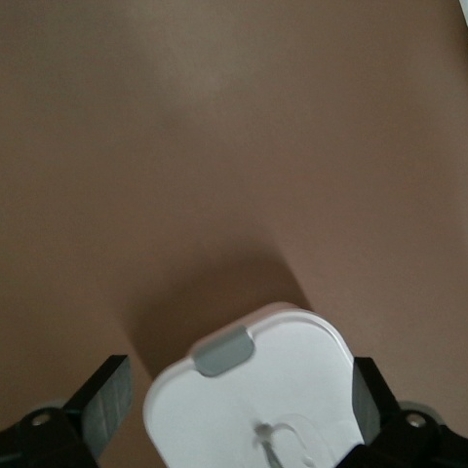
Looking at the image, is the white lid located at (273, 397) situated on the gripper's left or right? right
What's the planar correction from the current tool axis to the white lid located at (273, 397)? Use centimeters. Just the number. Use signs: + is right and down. (1.8, 14.0)
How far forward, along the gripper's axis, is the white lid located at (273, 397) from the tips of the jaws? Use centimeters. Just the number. 25.1
